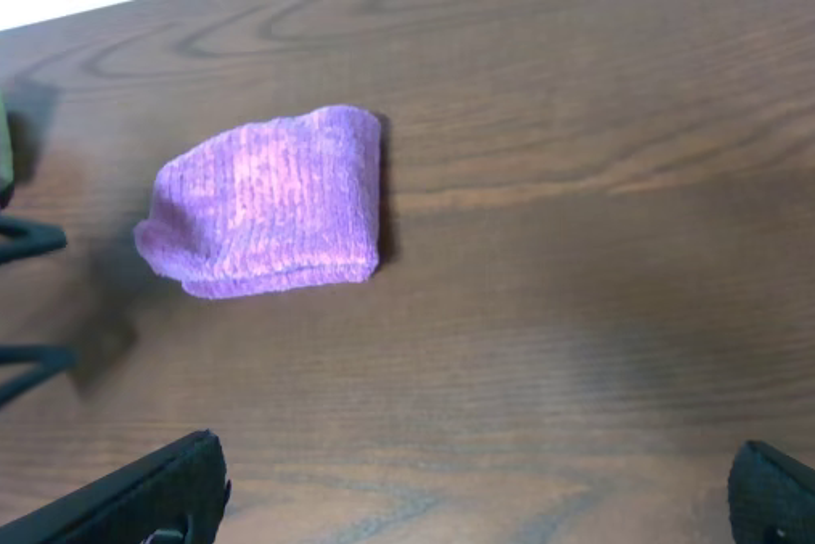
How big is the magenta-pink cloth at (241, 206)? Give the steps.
Physical size ≈ 15.8 cm
Edge pixels: (149, 218), (378, 189)
Size in the image = sqrt((378 - 149)^2 + (218 - 189)^2) = 231 px
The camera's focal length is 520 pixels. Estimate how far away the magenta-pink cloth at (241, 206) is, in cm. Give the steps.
Distance = focal length * physical size / size in the image = 520 * 15.8 / 231 = 35.6 cm
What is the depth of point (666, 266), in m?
0.31
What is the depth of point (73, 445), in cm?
33.8
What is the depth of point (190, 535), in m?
0.08
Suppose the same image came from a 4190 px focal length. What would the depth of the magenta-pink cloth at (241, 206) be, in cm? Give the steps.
Distance = focal length * physical size / size in the image = 4190 * 15.8 / 231 = 286.6 cm
